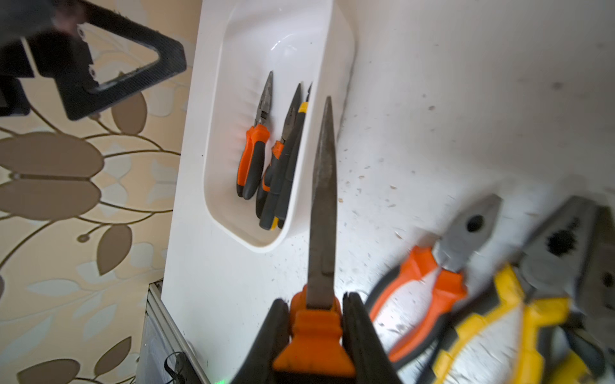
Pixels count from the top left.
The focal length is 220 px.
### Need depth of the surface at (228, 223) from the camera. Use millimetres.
250

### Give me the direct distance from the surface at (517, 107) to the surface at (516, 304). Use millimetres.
119

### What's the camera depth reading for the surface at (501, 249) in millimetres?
147

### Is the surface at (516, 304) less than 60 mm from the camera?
no

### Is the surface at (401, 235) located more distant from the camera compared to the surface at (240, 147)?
no

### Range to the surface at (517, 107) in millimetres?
144

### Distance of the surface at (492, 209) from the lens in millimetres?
140

